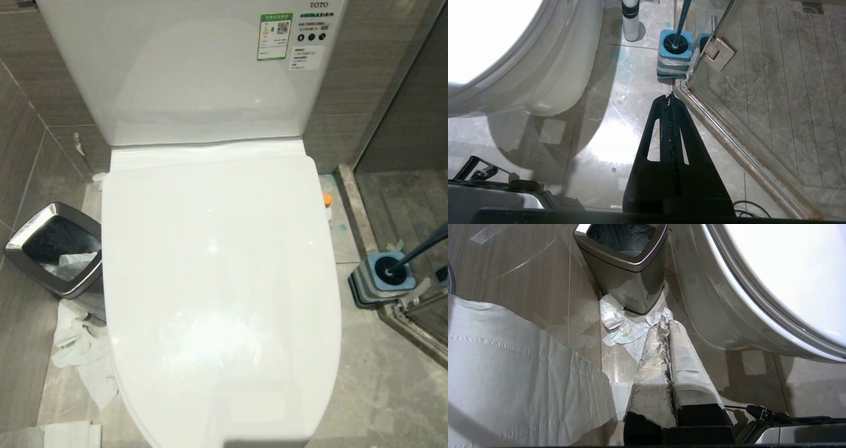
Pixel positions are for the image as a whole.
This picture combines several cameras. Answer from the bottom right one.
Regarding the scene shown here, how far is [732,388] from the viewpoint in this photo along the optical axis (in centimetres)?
66.7

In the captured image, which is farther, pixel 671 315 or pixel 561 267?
pixel 671 315

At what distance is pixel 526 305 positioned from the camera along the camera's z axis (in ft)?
0.95

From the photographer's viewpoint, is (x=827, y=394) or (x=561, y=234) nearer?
(x=561, y=234)

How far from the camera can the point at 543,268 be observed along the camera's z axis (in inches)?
13.66

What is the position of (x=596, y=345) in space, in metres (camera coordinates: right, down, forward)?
(-0.164, 0.020, 0.650)

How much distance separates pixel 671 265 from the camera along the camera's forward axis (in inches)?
33.20

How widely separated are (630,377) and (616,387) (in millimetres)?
57

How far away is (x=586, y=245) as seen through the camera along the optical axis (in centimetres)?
52.2

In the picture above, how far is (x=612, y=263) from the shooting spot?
531mm

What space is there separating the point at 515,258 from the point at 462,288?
0.330ft

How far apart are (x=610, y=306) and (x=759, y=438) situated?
0.57 meters

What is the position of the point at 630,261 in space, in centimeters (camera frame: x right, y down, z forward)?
(-4.3, -19.0, 49.8)

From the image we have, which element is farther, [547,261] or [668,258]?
[668,258]

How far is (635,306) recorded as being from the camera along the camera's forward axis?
0.71m

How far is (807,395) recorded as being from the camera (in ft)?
2.14

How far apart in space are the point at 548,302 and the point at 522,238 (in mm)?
102
